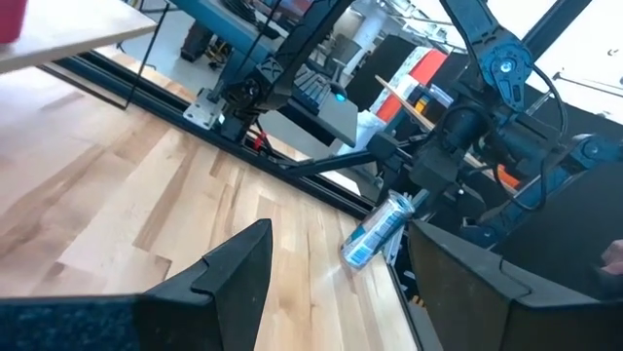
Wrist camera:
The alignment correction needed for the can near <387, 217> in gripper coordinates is 10.2 centimeters right and 16.7 centimeters down.
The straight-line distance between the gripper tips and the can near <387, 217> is 39.3 centimeters.
